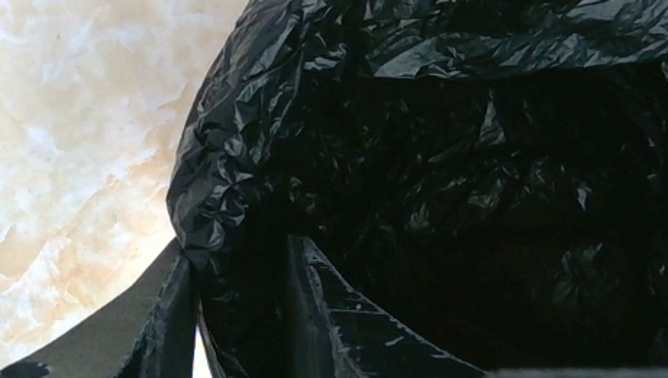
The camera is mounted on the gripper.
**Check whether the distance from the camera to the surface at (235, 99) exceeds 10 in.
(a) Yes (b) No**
b

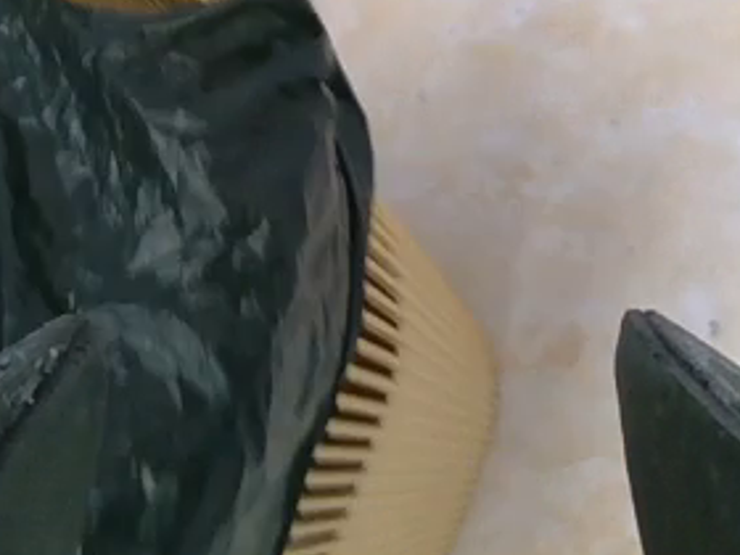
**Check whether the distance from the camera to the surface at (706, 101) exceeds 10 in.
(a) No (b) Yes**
b

